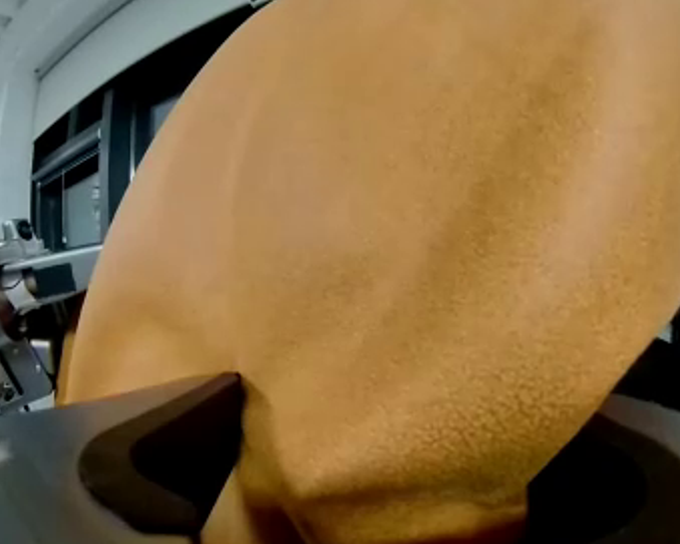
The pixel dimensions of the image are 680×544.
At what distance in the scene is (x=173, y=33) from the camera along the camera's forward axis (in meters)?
0.91

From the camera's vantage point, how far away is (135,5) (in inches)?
38.34

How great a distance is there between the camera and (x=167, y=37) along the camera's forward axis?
3.019ft

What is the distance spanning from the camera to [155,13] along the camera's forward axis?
93.5 centimetres

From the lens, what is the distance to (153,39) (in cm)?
94.4

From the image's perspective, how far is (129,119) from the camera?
121.3 centimetres

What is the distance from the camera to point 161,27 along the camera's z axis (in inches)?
36.52

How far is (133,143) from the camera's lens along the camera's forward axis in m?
1.25

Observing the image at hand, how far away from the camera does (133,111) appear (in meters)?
1.23
